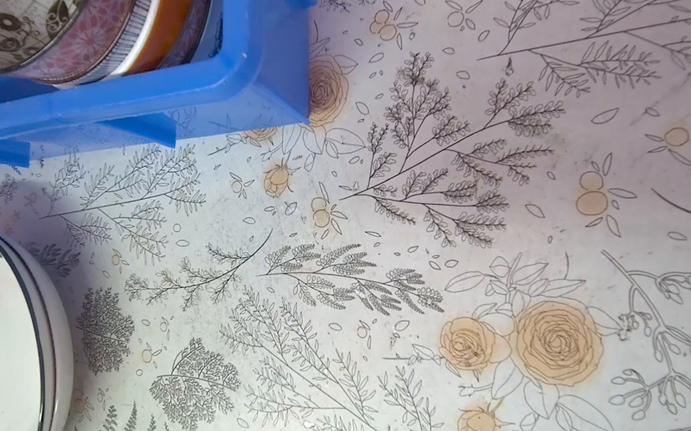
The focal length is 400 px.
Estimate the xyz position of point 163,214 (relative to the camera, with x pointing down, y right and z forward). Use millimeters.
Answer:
(0, -132, 278)

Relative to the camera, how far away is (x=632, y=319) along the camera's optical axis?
192 millimetres

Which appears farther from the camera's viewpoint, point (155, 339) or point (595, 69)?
point (155, 339)

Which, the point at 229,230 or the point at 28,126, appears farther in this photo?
the point at 229,230

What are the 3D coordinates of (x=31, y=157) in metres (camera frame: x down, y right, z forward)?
(-0.044, -0.254, 0.305)

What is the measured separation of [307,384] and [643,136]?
21.1 centimetres

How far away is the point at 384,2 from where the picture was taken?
23.9 centimetres

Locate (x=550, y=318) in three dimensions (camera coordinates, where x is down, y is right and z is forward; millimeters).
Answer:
(48, 100, 202)

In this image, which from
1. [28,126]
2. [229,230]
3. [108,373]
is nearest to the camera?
[28,126]

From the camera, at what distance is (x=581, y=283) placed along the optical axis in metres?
0.199

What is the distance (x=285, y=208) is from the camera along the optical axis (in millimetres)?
250

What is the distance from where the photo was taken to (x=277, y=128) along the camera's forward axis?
25.5cm

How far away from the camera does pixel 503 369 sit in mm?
206

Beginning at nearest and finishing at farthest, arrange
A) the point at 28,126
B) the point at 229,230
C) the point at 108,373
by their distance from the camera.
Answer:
the point at 28,126 < the point at 229,230 < the point at 108,373

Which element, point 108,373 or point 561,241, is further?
point 108,373

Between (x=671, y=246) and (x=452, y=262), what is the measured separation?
0.094m

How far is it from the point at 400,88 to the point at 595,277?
0.443 ft

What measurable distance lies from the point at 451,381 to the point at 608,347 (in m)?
0.074

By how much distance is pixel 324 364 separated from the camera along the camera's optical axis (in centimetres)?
23.5

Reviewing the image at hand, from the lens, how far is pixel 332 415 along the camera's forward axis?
231mm

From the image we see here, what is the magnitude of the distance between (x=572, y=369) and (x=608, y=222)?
0.068m

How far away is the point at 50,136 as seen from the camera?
0.242 m

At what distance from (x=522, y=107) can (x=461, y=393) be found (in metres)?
0.143
